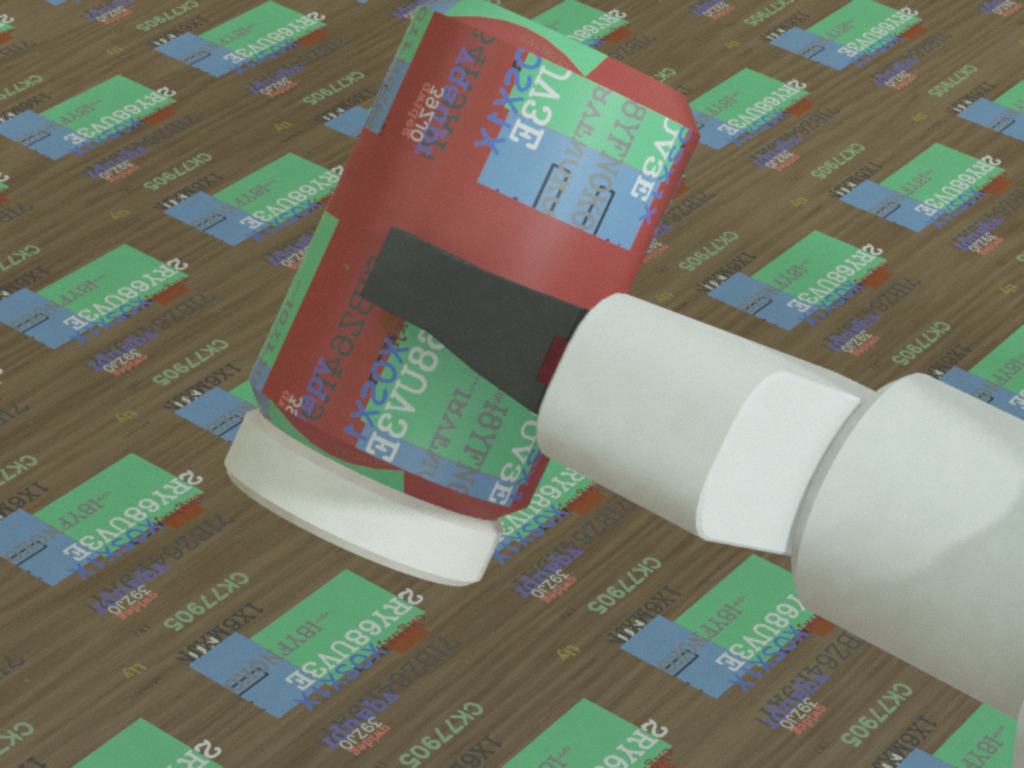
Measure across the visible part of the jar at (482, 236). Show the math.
True size ≈ 11.0 cm
Opposite edges: (338, 545), (574, 40)
Apparent size = √((574 − 338)² + (545 − 40)²) = 557 px
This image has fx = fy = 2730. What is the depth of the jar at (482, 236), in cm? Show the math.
Distance = focal length × true size ÷ apparent size = 2730 × 11.0 ÷ 557 = 53.9 cm
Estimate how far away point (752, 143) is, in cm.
217.3
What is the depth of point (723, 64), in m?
2.28
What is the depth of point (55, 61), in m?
2.22
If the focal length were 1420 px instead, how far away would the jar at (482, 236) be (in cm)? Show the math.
Distance = focal length × true size ÷ apparent size = 1420 × 11.0 ÷ 557 = 28.0 cm
